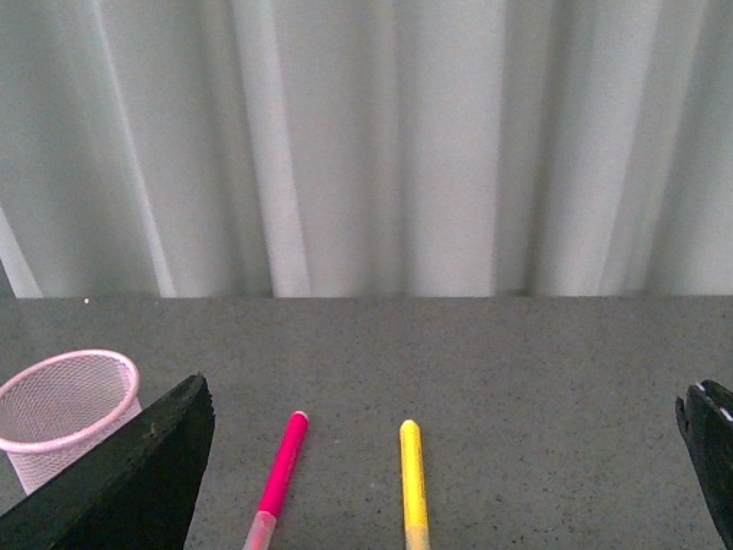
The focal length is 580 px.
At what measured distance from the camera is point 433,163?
584 mm

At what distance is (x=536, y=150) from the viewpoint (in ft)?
1.984

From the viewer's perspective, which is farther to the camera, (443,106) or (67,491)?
(443,106)

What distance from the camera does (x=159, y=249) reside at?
2.063ft

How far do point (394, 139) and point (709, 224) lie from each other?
0.357m

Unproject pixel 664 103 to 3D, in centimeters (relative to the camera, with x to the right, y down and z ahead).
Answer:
(29.8, -17.2, 55.6)

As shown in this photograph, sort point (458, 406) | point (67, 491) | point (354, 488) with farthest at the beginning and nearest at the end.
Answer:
1. point (458, 406)
2. point (354, 488)
3. point (67, 491)

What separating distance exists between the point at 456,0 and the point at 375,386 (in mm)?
349

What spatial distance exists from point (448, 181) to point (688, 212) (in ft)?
0.917

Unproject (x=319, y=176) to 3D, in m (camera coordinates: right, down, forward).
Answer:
(-0.047, -0.100, 0.584)

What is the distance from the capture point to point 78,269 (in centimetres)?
68.5

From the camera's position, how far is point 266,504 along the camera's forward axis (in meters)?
0.402

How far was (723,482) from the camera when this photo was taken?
86 mm

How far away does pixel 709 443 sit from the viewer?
0.293ft

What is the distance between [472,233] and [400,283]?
12.4 cm

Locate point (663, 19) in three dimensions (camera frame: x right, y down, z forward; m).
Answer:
(0.267, -0.230, 0.500)

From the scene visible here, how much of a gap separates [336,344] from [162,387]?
16.7cm

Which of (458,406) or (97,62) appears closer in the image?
(458,406)

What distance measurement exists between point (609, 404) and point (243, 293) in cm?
42.9

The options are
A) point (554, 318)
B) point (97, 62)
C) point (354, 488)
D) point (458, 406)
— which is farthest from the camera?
point (554, 318)

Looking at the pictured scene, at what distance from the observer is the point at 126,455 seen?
7.8 cm

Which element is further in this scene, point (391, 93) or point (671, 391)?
point (391, 93)

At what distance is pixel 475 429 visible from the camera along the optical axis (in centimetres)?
46.9
